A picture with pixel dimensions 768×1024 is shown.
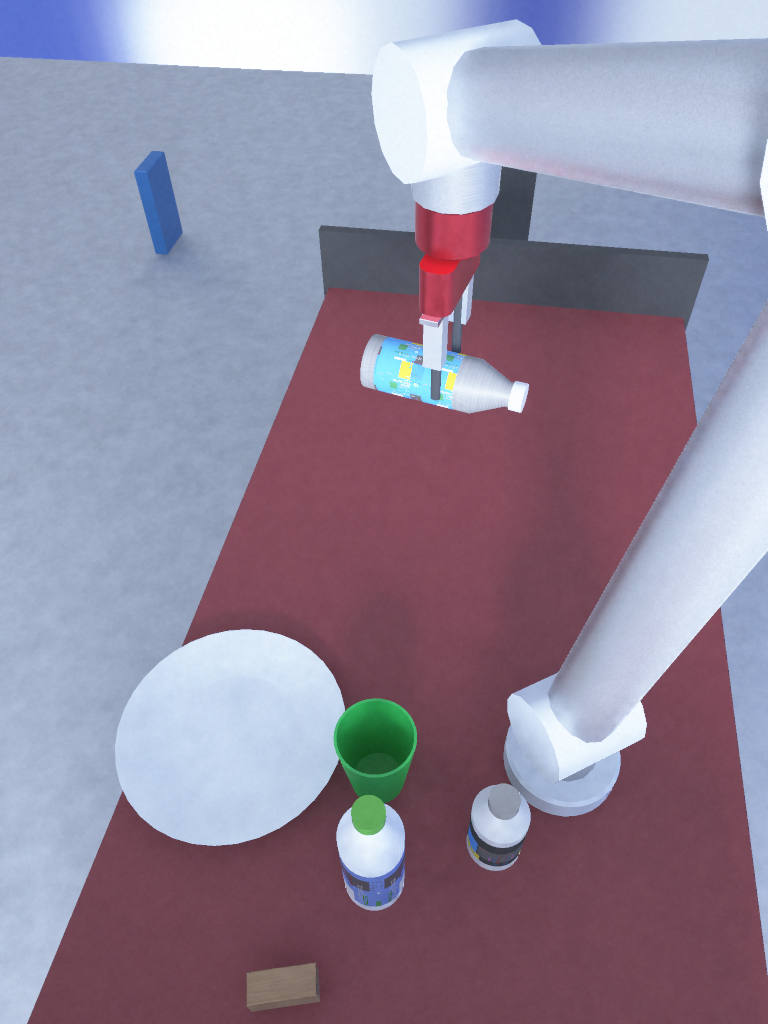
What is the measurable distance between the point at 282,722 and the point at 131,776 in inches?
6.91

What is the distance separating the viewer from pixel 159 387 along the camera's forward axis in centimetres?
258.4

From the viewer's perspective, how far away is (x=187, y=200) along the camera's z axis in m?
3.453

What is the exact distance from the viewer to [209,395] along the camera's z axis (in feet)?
8.371

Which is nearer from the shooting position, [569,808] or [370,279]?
[569,808]

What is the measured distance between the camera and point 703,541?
454 millimetres

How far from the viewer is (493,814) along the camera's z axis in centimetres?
72.3

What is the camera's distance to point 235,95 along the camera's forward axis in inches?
167.25

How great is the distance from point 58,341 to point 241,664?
2225 mm

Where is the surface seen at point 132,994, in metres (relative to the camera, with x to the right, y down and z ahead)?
(-0.240, 0.460, 0.728)

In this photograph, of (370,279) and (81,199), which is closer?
(370,279)

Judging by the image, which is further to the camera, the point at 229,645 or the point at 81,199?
the point at 81,199

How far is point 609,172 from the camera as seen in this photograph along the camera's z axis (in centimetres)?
41.9

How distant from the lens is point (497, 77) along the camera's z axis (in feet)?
1.591

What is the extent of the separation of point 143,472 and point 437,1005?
6.152 feet

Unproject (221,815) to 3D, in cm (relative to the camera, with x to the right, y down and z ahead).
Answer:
(-17.6, 32.9, 82.8)

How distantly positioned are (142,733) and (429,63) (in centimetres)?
74.1
